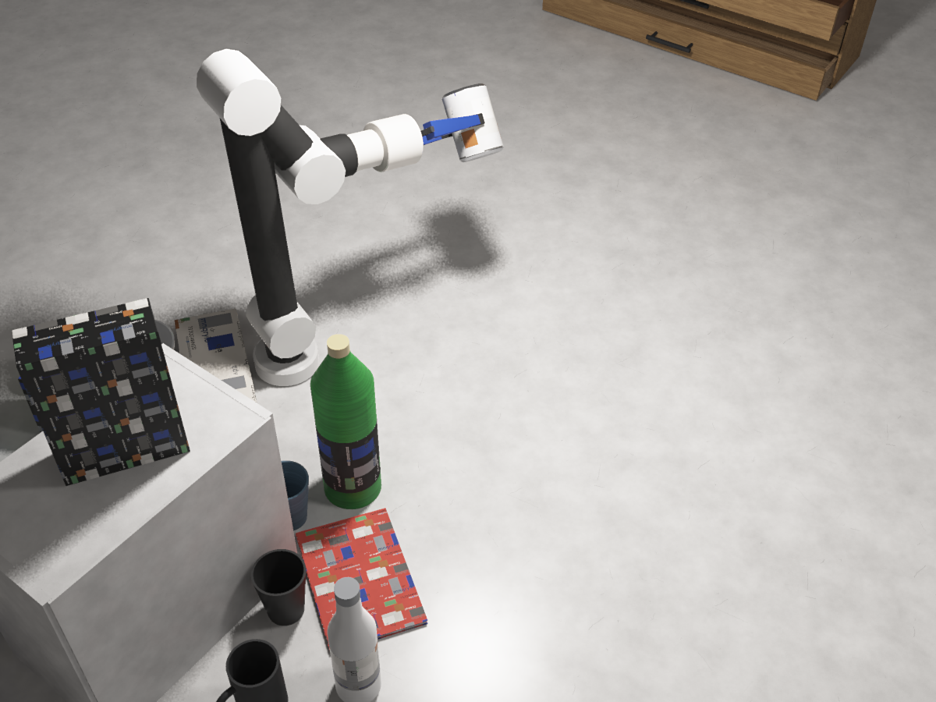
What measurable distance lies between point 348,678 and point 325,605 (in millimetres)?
161

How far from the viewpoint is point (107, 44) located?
8.383 feet

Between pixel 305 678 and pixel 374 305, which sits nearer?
pixel 305 678

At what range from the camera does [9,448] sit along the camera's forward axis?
1.668 m

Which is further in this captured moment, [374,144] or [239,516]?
[374,144]

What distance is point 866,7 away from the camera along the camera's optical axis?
2405mm

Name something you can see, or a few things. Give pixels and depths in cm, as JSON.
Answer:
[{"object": "book", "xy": [367, 562], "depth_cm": 151.7}, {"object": "bottle", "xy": [353, 645], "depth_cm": 127.2}]

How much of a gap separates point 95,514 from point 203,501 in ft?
0.410

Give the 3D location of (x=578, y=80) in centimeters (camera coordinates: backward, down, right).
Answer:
(-246.6, -62.9, 25.7)

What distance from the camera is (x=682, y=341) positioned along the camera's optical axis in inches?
73.17

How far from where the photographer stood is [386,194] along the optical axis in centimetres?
214.7

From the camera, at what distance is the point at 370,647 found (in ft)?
4.235

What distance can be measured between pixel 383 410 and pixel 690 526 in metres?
0.522

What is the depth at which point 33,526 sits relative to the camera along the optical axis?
3.869 ft

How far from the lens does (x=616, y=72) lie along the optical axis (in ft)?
8.178

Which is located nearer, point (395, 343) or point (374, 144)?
point (374, 144)

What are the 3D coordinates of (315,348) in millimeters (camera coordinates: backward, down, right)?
(-1786, -5, -257)

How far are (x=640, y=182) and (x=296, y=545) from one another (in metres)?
1.084
